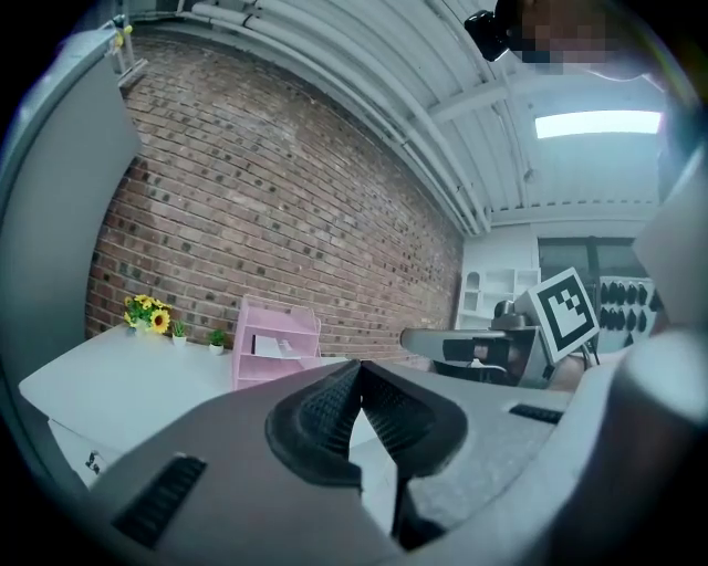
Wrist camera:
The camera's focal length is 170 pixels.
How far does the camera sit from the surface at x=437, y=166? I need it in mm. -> The camera is 1280 millimetres from the surface at x=437, y=166.
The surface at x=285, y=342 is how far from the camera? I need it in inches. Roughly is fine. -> That's 22 inches.
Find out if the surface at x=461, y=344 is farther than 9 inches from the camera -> no
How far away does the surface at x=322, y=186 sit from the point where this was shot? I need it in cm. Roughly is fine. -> Approximately 90 centimetres.
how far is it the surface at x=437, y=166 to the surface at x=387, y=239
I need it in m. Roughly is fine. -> 0.90 metres
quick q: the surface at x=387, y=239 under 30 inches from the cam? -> no
